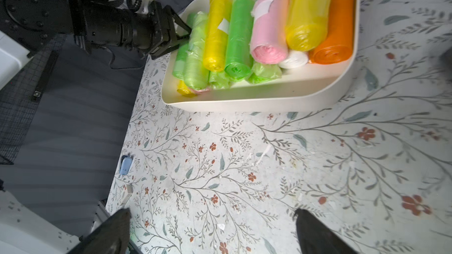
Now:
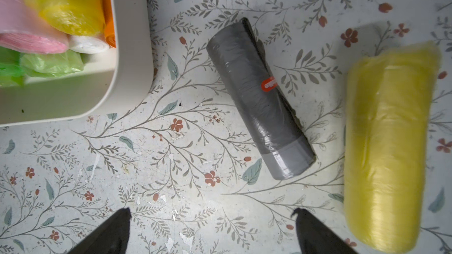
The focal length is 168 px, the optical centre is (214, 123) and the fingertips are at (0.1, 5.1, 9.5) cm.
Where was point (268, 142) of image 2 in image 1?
out of view
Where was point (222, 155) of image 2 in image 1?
[438, 181]
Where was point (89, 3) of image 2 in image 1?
[324, 24]
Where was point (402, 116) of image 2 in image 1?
out of view
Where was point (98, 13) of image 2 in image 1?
[325, 32]
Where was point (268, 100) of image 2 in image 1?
out of view
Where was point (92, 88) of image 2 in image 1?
[280, 93]
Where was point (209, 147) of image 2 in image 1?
[416, 166]
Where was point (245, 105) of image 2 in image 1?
out of view
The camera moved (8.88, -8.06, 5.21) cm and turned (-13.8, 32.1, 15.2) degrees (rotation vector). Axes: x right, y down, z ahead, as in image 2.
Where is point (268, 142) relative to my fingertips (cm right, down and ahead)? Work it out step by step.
Same point in image 1: out of view, so can't triangulate
Depth ≈ 16.1 cm
Right of the camera = (x - centre x) × depth / focal length = (268 - 214) × 16.1 / 168 = 5.2 cm
Down from the camera = (y - centre y) × depth / focal length = (142 - 123) × 16.1 / 168 = 1.8 cm
Offset = (right, down, depth) - fingertips = (5.2, 1.8, 16.1) - (0.1, 5.1, 9.5) = (5.1, -3.3, 6.6) cm
Is that point where the fingertips would close? no
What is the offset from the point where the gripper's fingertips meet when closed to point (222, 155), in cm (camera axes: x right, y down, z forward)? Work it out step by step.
Same point in image 1: (438, 181)
Lens distortion: small
Corrected for the turn = (438, 181) rotated by (13.8, -32.1, -15.2) degrees = (278, 97)
Disparity in y = 97 - 155 = -58 px
Pixels from centre = 97 - 123 = -26 px
Depth = (focal length × move down - pixels from centre × move ahead) / disparity = (168 × (-8.06) - (-26) × 5.21) / (-58) = (-1354.08 - (-135.46)) / (-58) = -1218.62 / (-58) = 21.0 cm
Right of the camera ≈ 1.0 cm
Down from the camera ≈ 3.8 cm
Offset = (right, down, depth) - fingertips = (1.0, 3.8, 21.0) - (0.1, 5.1, 9.5) = (0.9, -1.3, 11.5) cm
Is that point where the fingertips would close? no
